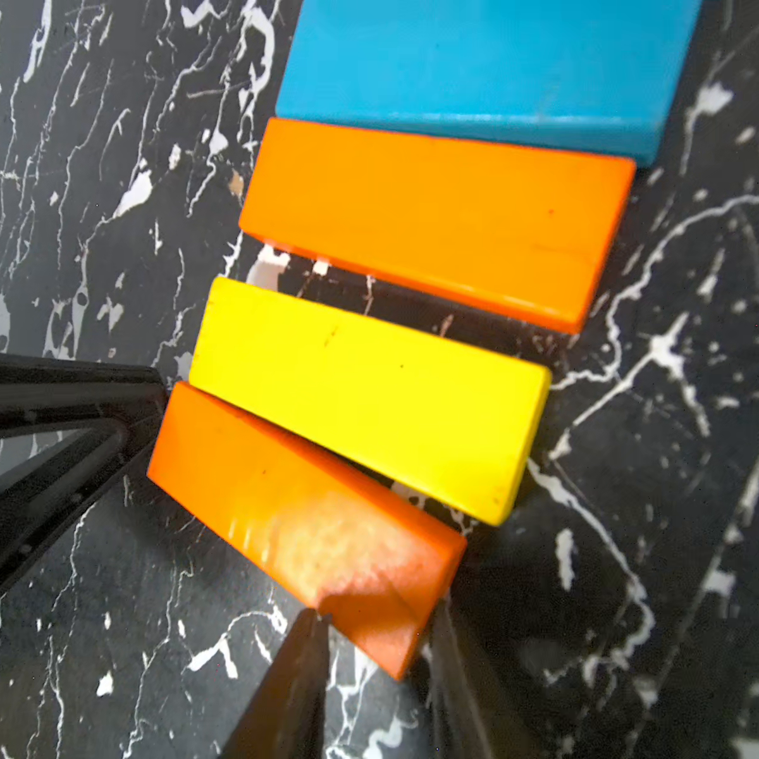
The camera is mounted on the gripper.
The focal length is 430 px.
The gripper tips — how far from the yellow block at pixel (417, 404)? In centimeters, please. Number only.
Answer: 4.9
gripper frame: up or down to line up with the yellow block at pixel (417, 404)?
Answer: up
